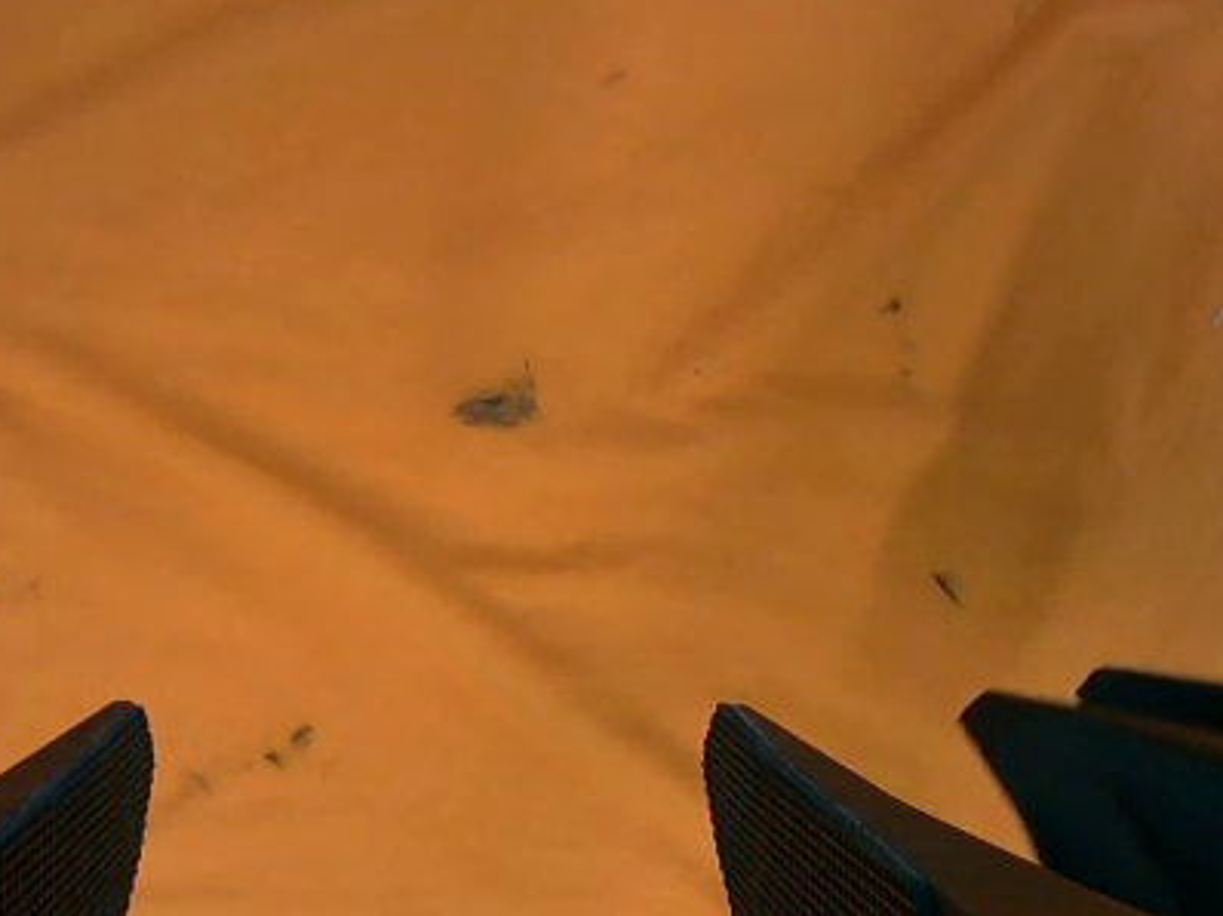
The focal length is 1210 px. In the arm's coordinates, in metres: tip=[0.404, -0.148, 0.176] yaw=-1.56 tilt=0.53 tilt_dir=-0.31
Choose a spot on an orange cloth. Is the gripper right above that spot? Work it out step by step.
Orange cloth: at (425, 315)
Where the gripper would land: (309, 416)
Error right in the picture ≈ 0.028 m
Error up in the picture ≈ 0.025 m
Picture right, in the arm's axes = (cos(yaw), sin(yaw)) = (cos(-1.56), sin(-1.56)) = (0.011, -1.000)
Picture up, in the arm's axes = (-sin(yaw), cos(yaw)) = (1.000, 0.011)
Move = error right * picture right + error up * picture up = 0.028 * (0.011, -1.000) + 0.025 * (1.000, 0.011) = (0.025, -0.028) m
Target = tip + move = (0.404, -0.148) + (0.025, -0.028) = (0.429, -0.176) m
Length of the move = sqrt(0.025^2 + (-0.028)^2) = 0.038 m
Lined up (within 0.02 m)? 0.038 >= 0.02, so no
